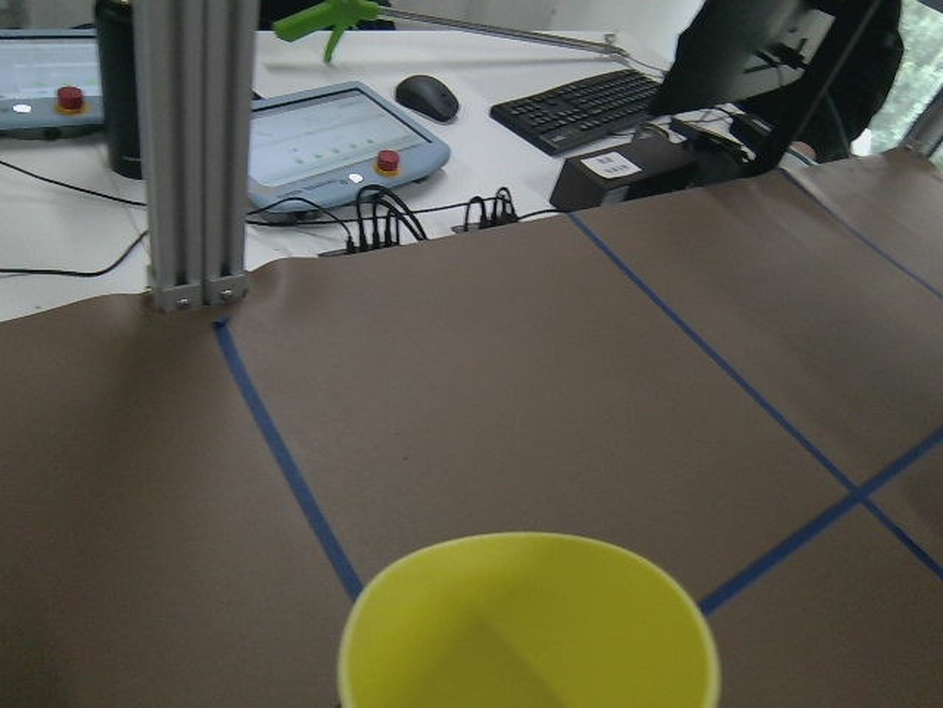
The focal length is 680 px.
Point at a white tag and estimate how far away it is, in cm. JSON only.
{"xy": [610, 165], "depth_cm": 93.1}
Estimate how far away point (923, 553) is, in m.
0.529
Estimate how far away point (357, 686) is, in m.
0.159
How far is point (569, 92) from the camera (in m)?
1.188
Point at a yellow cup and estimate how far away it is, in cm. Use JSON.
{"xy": [495, 620], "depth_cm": 18.6}
